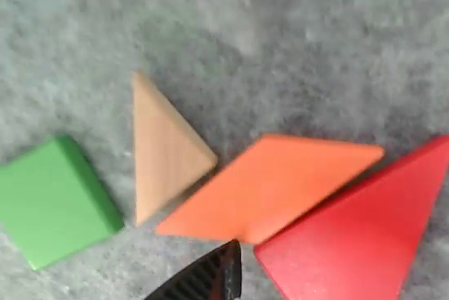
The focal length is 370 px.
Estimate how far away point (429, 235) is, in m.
0.127
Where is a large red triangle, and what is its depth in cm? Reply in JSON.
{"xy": [368, 237], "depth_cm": 12.3}
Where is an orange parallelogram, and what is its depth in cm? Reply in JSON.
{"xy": [273, 183], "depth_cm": 12.2}
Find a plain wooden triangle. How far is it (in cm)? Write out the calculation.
Position in the image: (162, 154)
Edge pixels: (134, 148), (208, 146)
Apparent span = sqrt((208 - 134)^2 + (148 - 146)^2) = 74 px
Physical span ≈ 2.5 cm
Distance = focal length * physical span / apparent span = 370 * 2.5 / 74 = 12.5 cm
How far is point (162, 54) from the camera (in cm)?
11.8
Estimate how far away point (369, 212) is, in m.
0.120
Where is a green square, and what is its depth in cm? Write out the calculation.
Position in the image: (53, 200)
Edge pixels: (26, 154), (78, 250)
Apparent span = sqrt((78 - 26)^2 + (250 - 154)^2) = 109 px
Physical span ≈ 3.7 cm
Distance = focal length * physical span / apparent span = 370 * 3.7 / 109 = 12.6 cm
